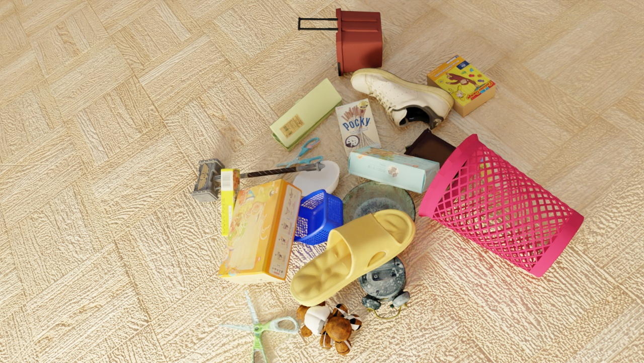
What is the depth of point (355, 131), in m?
1.057
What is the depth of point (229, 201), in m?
1.000
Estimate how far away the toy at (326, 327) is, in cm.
85.5
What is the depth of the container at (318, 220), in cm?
94.1
